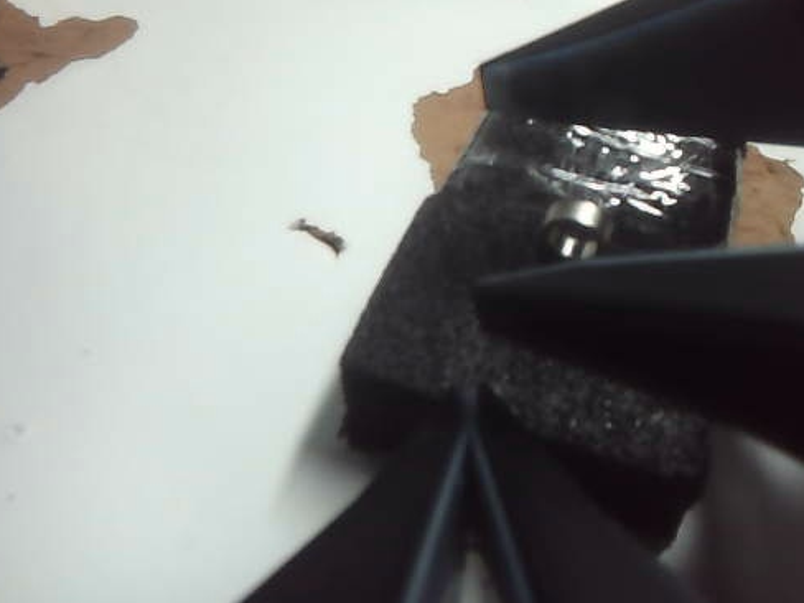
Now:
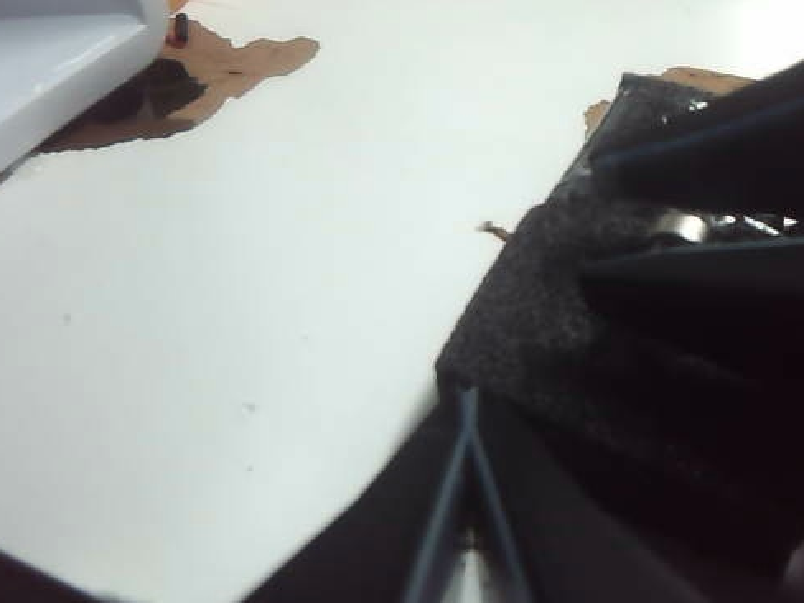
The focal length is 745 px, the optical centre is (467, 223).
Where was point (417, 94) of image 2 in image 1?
[242, 81]
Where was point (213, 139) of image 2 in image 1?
[8, 129]
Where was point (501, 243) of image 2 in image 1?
[319, 240]
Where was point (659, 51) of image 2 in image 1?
[497, 41]
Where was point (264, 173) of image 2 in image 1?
[63, 167]
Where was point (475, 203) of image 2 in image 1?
[294, 199]
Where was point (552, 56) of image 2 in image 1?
[389, 43]
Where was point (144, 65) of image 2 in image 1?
out of view
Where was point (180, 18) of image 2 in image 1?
out of view
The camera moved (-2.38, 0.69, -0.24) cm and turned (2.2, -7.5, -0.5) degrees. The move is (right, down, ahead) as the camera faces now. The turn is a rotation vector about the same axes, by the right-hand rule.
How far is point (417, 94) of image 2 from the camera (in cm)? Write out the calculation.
Same point in image 1: (242, 81)
Lens distortion: small
Without the rotation = (242, 81) rotated by (-2.2, 7.5, 0.5) degrees = (347, 113)
Disparity in x = 347 - 417 = -70 px
Pixels from centre = 347 - 467 = -120 px
Depth = (focal length * move right - pixels from centre * move ahead) / disparity = (745 * (-2.38) - (-120) * (-0.24)) / (-70) = (-1773.1 - 28.8) / (-70) = -1801.9 / (-70) = 25.7 cm
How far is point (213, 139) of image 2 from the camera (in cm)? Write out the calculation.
Same point in image 1: (8, 129)
Lens distortion: small
Without the rotation = (8, 129) rotated by (-2.2, 7.5, 0.5) degrees = (135, 160)
Disparity in x = 135 - 213 = -78 px
Pixels from centre = 135 - 467 = -332 px
Depth = (focal length * move right - pixels from centre * move ahead) / disparity = (745 * (-2.38) - (-332) * (-0.24)) / (-78) = (-1773.1 - 79.68) / (-78) = -1852.78 / (-78) = 23.8 cm
